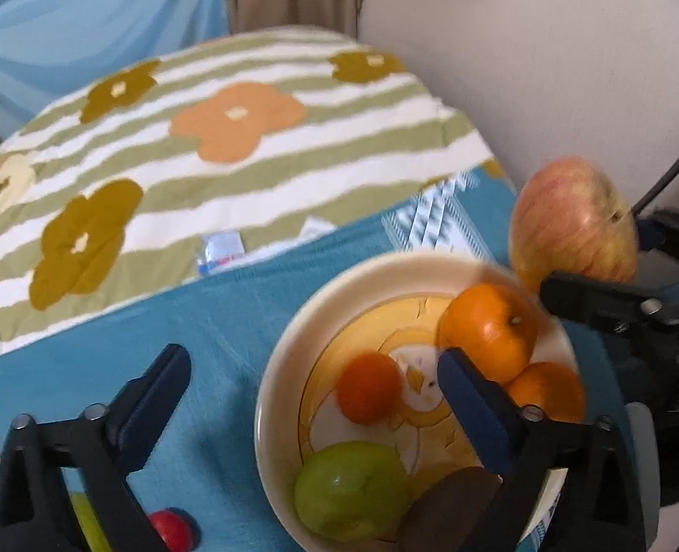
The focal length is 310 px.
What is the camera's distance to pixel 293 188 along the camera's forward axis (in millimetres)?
481

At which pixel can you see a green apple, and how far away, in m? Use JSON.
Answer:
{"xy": [349, 490], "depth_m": 0.100}

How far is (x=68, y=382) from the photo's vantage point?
146 millimetres

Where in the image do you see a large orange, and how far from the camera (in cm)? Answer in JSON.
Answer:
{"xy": [487, 335], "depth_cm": 14.1}

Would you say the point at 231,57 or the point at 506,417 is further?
the point at 231,57

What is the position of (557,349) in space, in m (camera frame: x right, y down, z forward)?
(0.145, 0.050, 0.161)

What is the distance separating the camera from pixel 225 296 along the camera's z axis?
191 millimetres

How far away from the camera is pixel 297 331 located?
15.1cm

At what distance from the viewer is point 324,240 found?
0.220 metres

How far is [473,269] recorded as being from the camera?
7.09 inches

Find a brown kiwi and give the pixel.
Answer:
[446, 517]

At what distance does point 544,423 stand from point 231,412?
0.157m

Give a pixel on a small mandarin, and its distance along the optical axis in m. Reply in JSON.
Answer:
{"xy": [367, 393], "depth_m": 0.153}

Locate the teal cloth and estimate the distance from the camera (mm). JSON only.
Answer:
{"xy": [217, 335], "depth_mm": 179}

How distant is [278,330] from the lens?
18.4cm

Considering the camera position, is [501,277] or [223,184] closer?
[501,277]

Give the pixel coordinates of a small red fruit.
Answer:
(173, 532)

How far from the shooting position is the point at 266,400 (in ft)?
0.438

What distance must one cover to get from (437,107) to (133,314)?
666 mm

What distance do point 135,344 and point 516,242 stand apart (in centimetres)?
22.5

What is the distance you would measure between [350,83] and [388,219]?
1.886 ft

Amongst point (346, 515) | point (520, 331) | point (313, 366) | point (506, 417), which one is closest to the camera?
point (506, 417)

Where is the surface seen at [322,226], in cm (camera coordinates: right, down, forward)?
(-1.9, -5.4, 33.7)
